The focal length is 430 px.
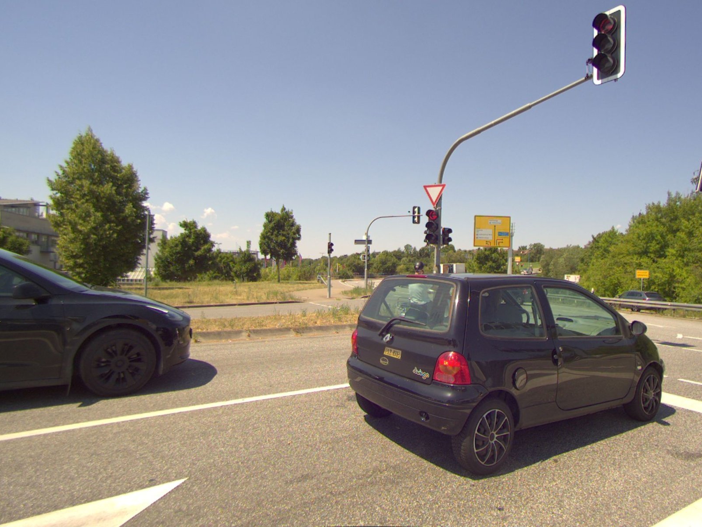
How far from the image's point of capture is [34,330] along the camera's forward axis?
4412mm

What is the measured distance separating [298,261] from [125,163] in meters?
46.3

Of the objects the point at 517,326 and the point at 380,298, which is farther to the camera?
the point at 517,326

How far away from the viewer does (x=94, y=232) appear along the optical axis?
23177 millimetres

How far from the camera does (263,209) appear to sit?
46094 millimetres

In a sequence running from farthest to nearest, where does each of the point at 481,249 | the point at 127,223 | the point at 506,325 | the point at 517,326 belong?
the point at 481,249, the point at 127,223, the point at 517,326, the point at 506,325

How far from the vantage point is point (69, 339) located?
14.9 ft

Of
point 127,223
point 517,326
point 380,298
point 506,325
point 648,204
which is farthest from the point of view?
point 648,204

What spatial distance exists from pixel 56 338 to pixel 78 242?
21513 mm

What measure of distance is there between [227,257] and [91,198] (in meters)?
41.2

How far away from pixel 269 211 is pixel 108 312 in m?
42.2

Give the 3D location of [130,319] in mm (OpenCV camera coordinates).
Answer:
(-2390, 591, 4843)

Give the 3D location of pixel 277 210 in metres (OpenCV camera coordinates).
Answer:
(-7.86, -5.46, 47.24)

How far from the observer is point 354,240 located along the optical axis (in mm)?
34571

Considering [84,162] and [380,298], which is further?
[84,162]

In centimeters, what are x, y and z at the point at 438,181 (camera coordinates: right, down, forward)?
(299, -267, 1452)

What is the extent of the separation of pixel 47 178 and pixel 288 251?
24.1m

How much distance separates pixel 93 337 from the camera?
15.4 feet

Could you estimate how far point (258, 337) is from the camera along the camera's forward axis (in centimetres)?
832

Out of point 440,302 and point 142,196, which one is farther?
point 142,196

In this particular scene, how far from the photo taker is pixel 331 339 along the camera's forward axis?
8.45 metres

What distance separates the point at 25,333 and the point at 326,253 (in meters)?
19.0

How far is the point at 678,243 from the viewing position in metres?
35.8
